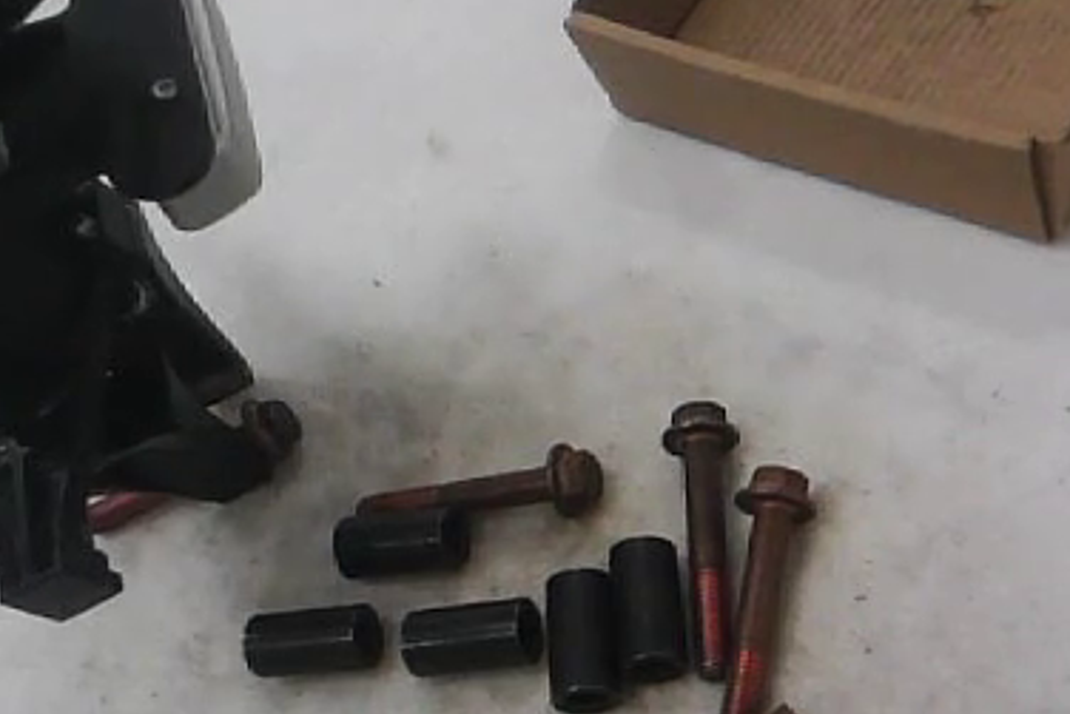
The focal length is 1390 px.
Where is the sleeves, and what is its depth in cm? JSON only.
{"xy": [317, 644], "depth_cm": 37.0}
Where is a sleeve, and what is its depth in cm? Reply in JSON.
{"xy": [402, 539], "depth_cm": 37.6}
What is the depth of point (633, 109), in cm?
43.0
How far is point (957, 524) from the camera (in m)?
0.340
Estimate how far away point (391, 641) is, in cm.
38.0
